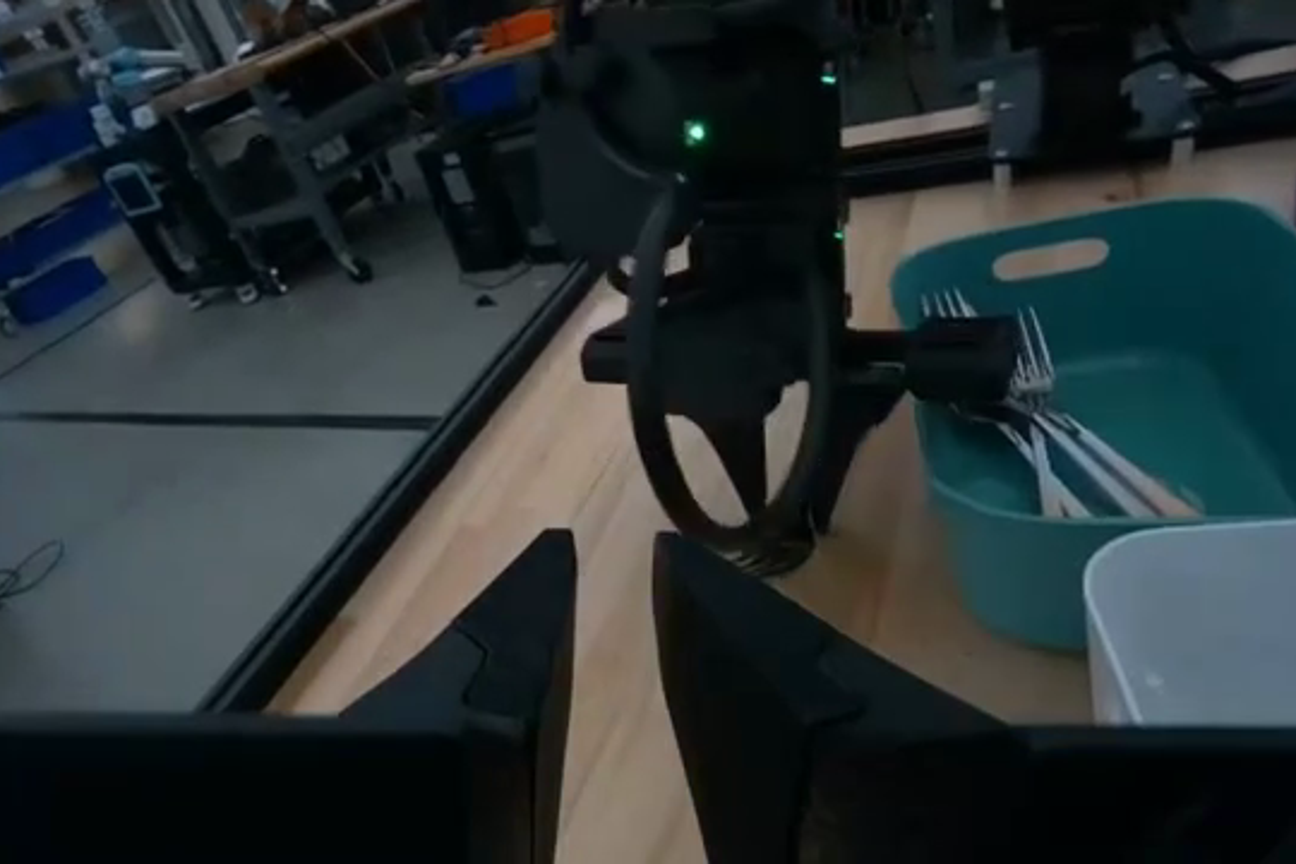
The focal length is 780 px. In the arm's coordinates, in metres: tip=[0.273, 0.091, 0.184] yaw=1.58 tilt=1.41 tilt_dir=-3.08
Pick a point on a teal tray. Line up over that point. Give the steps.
Teal tray: pixel (1182, 320)
Where the gripper would land: below the image
Offset right in the image ≈ 0.261 m
Offset up in the image ≈ 0.268 m
Image right, in the arm's axes = (cos(yaw), sin(yaw)) = (cos(1.58), sin(1.58)) = (-0.009, 1.000)
Image up, in the arm's axes = (-sin(yaw), cos(yaw)) = (-1.000, -0.009)
Move = offset right × image right + offset up × image up = 0.261 × (-0.009, 1.000) + 0.268 × (-1.000, -0.009) = (-0.270, 0.259) m
New position = tip + move = (0.273, 0.091) + (-0.270, 0.259) = (0.003, 0.350) m
Distance to move = √((-0.270)² + 0.259²) = 0.374 m
Lined up before moving (within 0.02 m)? 0.374 ≥ 0.02, so no
